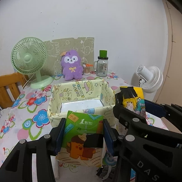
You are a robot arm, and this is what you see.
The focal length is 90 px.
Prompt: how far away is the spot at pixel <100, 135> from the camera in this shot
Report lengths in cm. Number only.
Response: 9.4

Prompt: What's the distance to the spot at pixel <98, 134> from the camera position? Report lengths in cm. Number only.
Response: 9.4

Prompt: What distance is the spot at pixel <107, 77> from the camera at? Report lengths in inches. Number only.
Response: 23.7

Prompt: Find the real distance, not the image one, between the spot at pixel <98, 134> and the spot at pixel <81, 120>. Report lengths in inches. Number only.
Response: 1.1

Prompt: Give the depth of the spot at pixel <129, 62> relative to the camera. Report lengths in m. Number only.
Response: 0.763

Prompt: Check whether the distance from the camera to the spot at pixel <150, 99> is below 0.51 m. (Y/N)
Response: N

